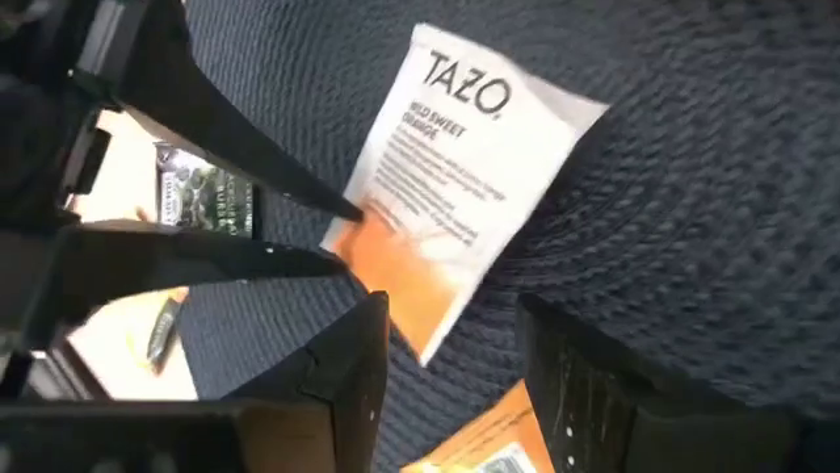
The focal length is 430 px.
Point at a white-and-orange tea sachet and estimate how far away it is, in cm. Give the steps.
Pixel: (460, 171)
Edges: (361, 280), (513, 63)
Apparent size = √((513 − 361)² + (280 − 63)²) = 265 px
Actual size ≈ 8.3 cm
Distance = focal length × actual size / apparent size = 430 × 8.3 / 265 = 13.5 cm
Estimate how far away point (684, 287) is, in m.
0.096
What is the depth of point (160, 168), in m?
0.218
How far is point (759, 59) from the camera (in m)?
0.089
